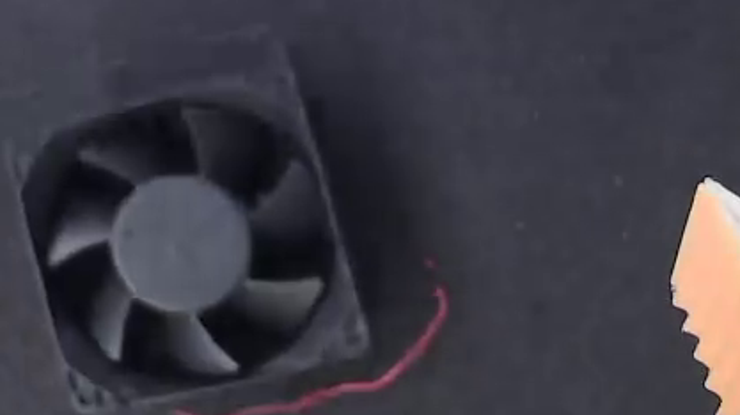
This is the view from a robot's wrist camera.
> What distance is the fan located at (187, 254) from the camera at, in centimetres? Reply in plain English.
The range from the camera to the fan located at (187, 254) is 28.8 centimetres.
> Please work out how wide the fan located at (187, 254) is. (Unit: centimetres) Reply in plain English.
The fan located at (187, 254) is approximately 8.8 centimetres in width.
